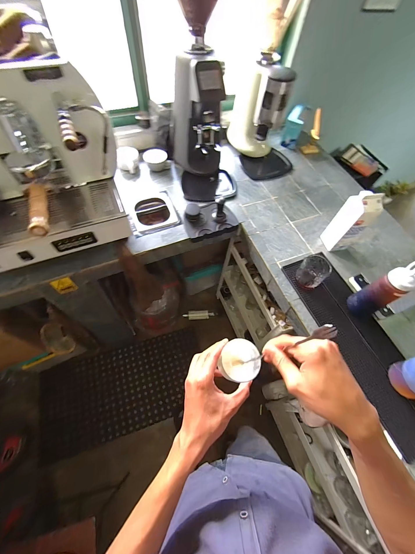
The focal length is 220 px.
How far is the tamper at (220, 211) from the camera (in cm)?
86.5
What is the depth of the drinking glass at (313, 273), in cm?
74.9
